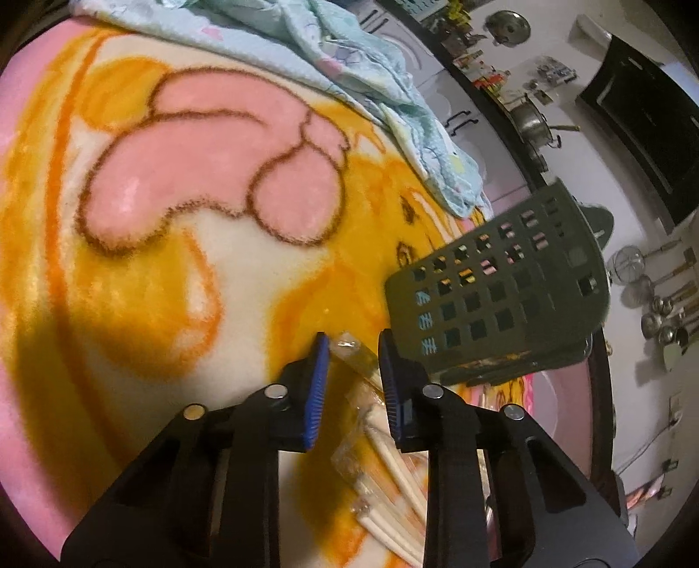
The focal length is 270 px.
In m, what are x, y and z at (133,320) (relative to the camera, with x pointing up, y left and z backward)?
(-0.014, 0.070, -0.066)

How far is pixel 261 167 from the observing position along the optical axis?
0.413ft

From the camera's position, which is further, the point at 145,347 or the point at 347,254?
the point at 347,254

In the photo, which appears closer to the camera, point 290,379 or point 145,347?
point 145,347

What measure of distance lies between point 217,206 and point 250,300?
0.04 m

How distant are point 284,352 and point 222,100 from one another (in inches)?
5.62

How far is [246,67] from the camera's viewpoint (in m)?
0.14

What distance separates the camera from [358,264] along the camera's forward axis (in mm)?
152

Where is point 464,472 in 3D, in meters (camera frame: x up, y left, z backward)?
(-0.047, -0.028, -0.048)

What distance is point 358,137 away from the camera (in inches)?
8.36

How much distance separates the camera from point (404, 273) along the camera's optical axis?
161mm

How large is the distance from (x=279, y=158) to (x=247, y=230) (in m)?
0.06

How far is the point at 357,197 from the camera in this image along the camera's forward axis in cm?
17.6

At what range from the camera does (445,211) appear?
29.7 centimetres

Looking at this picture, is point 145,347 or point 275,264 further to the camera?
point 275,264

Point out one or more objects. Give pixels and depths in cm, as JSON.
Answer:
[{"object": "light blue cloth", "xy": [350, 66], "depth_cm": 21.0}]

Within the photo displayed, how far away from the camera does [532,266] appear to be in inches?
3.95

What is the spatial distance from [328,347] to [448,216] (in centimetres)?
24.8
